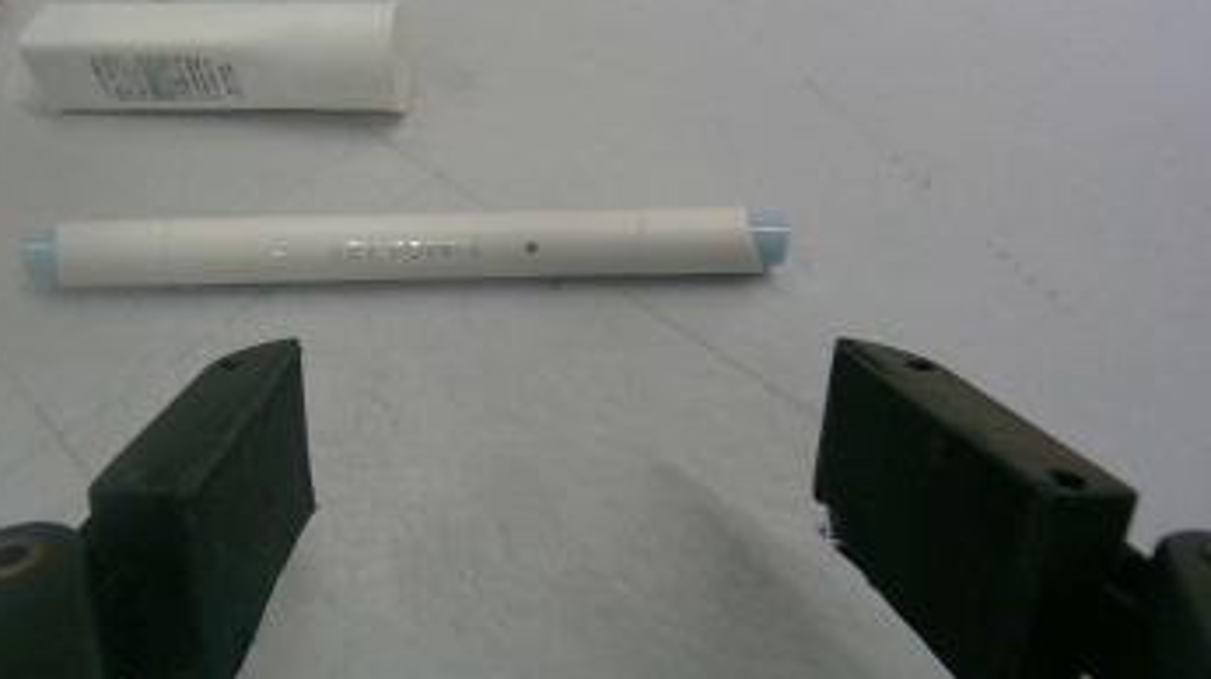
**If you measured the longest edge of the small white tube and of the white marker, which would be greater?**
the white marker

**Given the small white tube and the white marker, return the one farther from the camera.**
the small white tube

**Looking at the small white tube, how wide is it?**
roughly 2.3 centimetres

